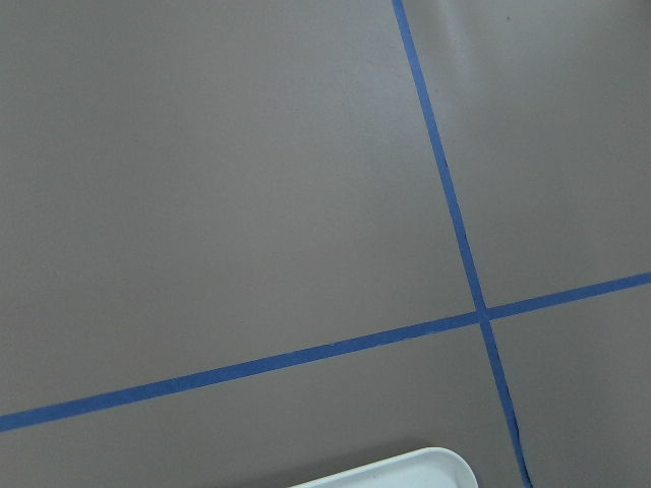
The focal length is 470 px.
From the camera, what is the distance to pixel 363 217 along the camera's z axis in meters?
0.393

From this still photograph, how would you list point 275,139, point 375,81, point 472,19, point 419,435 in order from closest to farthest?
point 419,435, point 275,139, point 375,81, point 472,19

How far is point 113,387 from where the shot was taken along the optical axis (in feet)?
1.058

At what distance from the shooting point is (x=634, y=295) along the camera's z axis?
438mm

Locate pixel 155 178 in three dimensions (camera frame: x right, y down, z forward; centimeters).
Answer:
(-13.0, -5.2, 36.1)

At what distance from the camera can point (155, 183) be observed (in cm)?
36.0

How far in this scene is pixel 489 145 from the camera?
1.439 ft

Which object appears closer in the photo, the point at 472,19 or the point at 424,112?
the point at 424,112

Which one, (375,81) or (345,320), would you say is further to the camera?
(375,81)

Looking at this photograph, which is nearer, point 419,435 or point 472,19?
point 419,435

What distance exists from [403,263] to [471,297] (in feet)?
0.215

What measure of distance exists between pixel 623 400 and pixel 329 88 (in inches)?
14.69

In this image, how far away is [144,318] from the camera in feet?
1.106

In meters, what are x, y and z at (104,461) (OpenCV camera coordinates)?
(-0.146, 0.142, 0.311)

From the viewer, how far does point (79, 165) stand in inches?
13.81

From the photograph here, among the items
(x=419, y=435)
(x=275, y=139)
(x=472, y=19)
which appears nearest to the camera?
(x=419, y=435)

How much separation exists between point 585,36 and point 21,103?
53.6 cm

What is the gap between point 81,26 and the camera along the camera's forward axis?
0.375 m

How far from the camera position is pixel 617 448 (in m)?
0.398

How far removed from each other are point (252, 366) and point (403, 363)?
118 mm

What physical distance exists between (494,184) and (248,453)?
30.6 cm

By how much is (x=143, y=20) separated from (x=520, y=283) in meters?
0.388

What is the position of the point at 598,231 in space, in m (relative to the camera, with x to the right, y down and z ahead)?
(0.257, -0.015, 0.445)
